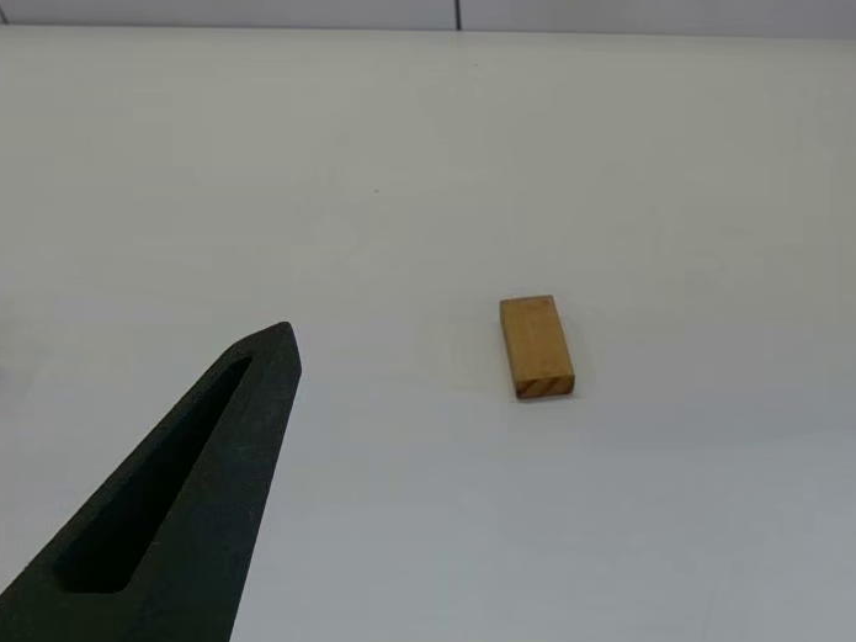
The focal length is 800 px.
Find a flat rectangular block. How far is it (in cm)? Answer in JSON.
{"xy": [536, 346], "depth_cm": 39.9}
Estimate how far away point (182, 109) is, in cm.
59.3
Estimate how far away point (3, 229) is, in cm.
49.0
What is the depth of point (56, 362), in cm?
41.1
